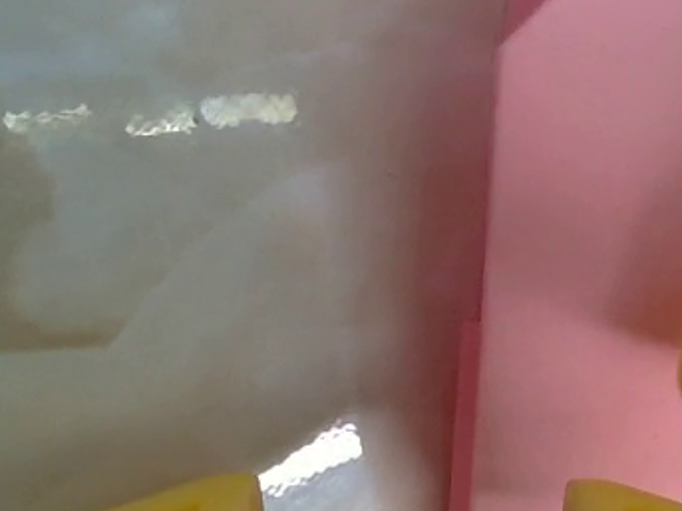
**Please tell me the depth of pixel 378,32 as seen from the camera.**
About 3.9 in.

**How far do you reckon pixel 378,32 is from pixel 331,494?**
They're about 2.4 in apart.

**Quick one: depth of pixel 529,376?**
It's 4.6 in away.

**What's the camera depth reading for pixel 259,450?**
Estimated at 4.0 in.

